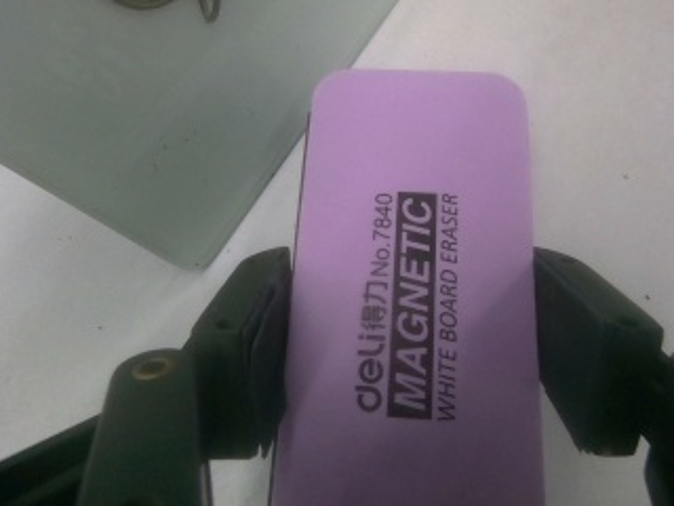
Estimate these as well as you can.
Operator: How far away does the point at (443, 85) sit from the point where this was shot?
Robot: around 9.2 centimeters
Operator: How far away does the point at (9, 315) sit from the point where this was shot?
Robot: around 12.7 centimeters
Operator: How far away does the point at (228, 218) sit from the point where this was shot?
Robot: around 12.6 centimeters
